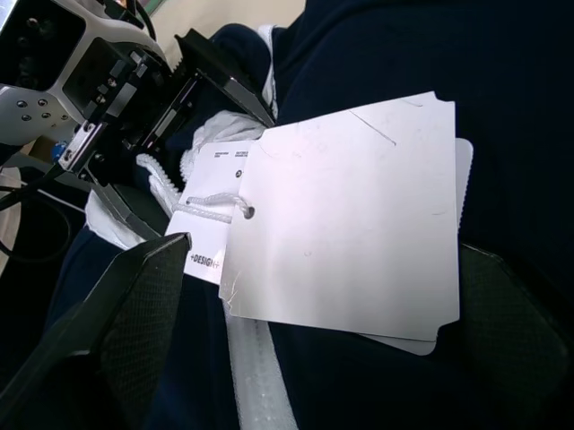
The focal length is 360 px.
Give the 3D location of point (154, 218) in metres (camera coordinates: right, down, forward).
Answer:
(-0.061, 0.002, 0.170)

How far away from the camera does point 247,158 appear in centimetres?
13.7

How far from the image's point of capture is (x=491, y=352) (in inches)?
2.87

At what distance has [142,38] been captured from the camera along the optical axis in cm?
17.2

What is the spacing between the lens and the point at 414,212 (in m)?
0.088

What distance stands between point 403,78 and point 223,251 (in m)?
0.081

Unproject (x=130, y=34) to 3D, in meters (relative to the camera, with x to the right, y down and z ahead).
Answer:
(-0.071, -0.085, 0.166)

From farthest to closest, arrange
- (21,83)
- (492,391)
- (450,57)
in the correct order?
(21,83) → (450,57) → (492,391)

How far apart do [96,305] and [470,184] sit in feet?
0.283

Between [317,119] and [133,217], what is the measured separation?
101mm

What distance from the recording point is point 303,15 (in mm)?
156

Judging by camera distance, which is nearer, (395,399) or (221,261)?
(395,399)

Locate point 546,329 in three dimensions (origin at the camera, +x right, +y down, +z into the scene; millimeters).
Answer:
(46, 20, 60)

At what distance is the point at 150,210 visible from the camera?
6.84 inches

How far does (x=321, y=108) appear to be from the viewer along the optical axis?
4.83 inches

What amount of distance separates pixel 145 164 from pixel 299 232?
0.111 meters

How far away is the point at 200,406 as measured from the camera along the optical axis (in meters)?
0.113

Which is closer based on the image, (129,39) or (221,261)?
(221,261)

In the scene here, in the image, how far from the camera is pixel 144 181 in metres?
0.185

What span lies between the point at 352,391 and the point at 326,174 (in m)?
0.059

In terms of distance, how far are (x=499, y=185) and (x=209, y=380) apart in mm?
102

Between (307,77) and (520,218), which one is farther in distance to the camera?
(307,77)

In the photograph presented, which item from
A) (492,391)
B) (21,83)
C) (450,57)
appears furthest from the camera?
(21,83)
